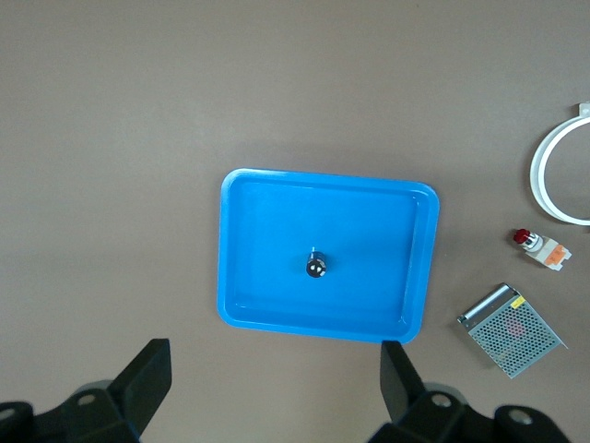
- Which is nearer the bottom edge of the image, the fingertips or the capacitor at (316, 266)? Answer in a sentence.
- The fingertips are nearer the bottom of the image than the capacitor at (316, 266).
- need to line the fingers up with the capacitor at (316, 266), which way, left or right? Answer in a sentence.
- For alignment with the capacitor at (316, 266), the direction of travel is right.
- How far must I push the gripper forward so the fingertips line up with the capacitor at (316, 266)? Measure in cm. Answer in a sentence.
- Ignoring sideways offset, the capacitor at (316, 266) is ahead of the fingertips along the gripper's axis by 38.2 centimetres.
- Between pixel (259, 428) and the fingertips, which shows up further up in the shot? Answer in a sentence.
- The fingertips are further up in the shot.
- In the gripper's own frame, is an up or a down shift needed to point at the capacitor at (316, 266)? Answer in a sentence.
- In the gripper frame, pointing straight at the capacitor at (316, 266) requires the gripper to move down.
